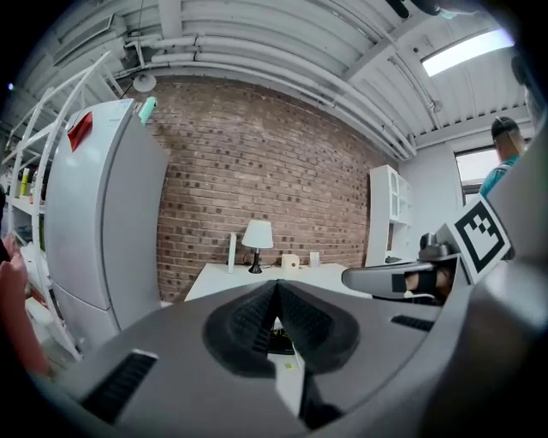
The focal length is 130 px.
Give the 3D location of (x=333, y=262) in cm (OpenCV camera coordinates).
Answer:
(60.9, 45.6, 123.4)

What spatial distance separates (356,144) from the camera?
1.414 metres

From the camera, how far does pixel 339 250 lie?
49.71 inches

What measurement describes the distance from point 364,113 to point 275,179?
1444 mm

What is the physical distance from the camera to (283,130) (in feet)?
3.462

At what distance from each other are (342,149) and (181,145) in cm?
162.1

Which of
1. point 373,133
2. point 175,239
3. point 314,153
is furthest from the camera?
point 373,133

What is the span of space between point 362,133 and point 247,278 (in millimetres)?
2297

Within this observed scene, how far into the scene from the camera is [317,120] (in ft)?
3.913

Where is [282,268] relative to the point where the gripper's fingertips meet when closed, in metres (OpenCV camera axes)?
(0.056, 0.331, 0.844)

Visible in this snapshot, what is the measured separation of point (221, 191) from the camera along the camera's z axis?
890mm

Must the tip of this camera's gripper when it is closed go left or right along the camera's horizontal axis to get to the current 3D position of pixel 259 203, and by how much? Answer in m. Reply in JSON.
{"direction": "left", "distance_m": 0.129}

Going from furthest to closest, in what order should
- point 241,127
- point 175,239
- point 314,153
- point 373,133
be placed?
point 373,133 → point 314,153 → point 241,127 → point 175,239

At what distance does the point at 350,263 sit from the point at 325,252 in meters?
0.444

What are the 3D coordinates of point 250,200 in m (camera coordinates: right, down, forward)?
(-0.183, -0.135, 0.962)

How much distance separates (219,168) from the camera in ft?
2.897

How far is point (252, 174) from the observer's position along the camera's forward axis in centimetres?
96.5

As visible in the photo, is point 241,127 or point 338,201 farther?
point 338,201

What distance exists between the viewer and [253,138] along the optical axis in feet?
3.170

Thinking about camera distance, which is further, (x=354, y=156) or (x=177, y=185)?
(x=354, y=156)

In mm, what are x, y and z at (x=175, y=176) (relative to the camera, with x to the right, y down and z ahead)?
(-718, -302, 775)

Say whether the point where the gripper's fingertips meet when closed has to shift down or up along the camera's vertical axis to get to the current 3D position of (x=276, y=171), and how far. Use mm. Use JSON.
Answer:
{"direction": "up", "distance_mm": 442}

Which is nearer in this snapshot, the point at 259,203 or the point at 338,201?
the point at 259,203

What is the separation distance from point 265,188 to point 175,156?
737mm

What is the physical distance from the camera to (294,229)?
108.2cm

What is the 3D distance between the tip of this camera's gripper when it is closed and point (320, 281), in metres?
0.798

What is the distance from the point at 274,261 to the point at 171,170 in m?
1.056
